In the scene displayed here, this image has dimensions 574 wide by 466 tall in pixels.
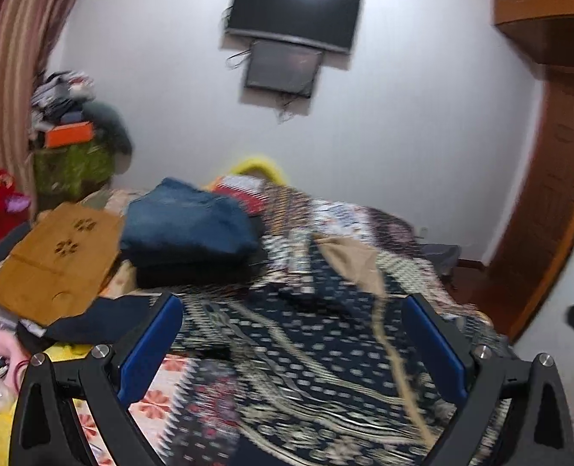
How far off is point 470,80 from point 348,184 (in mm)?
1193

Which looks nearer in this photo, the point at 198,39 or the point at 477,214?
the point at 198,39

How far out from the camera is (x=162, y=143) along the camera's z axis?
1.440 meters

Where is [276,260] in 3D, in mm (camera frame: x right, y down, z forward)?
(-23, 60, 567)

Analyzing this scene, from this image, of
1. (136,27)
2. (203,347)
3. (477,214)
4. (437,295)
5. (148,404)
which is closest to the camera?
(148,404)

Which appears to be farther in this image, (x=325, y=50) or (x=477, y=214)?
(x=477, y=214)

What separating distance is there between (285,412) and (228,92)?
150.7 cm

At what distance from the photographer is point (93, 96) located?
112.0 centimetres

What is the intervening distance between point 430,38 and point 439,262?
1477mm

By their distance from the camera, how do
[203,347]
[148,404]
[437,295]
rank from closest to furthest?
[148,404] < [203,347] < [437,295]

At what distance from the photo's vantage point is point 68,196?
43.15 inches

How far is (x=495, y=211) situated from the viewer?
1698 millimetres

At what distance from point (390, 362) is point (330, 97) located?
4.582ft

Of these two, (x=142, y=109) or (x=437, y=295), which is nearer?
(x=437, y=295)

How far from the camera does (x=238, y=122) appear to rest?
1.409m

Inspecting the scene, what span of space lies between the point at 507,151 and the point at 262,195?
2.009m

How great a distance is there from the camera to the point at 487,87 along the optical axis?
125.1 cm

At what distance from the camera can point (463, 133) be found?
4.665ft

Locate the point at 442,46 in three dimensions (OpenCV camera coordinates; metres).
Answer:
(1.004, -1.199, 1.152)

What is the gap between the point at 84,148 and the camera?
108.8 centimetres

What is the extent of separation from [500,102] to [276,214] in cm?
194.1

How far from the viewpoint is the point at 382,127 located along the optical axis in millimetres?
1425

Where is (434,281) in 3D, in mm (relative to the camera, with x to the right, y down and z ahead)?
(452, 154, 711)
